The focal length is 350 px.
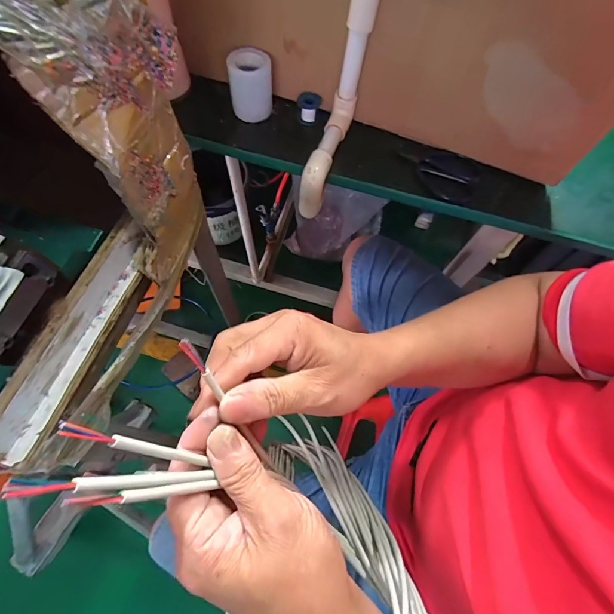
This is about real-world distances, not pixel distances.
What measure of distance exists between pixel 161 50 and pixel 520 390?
16.10 inches

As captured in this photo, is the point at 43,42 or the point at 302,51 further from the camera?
the point at 302,51

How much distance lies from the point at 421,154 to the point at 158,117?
12.03 inches

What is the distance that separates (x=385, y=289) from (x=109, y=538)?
3.022ft

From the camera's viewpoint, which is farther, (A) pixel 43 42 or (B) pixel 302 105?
(B) pixel 302 105

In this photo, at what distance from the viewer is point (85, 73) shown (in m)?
0.23

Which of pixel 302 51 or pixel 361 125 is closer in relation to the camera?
pixel 302 51

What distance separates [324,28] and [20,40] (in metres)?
0.28

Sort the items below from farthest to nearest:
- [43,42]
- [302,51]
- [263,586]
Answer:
[302,51] > [43,42] > [263,586]

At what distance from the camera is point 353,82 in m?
0.39

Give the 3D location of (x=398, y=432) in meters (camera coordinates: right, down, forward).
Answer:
(0.121, 0.165, 0.460)

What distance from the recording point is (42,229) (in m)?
0.30

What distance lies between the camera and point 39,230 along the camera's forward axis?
30.0cm

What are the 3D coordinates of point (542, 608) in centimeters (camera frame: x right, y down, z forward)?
(13.8, 17.7, 20.5)

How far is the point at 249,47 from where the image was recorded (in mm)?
407

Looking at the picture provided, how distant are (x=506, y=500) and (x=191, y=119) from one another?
50.3cm

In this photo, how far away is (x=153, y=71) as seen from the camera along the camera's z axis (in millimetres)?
253

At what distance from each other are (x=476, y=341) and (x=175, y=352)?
3.023ft

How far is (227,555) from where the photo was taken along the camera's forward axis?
0.18 m

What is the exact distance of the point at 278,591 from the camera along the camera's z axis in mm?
172

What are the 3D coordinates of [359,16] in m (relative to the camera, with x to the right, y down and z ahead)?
(0.049, -0.270, 0.326)

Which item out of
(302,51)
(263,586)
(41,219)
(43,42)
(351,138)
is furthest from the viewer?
(351,138)

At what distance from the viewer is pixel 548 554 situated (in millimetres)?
219
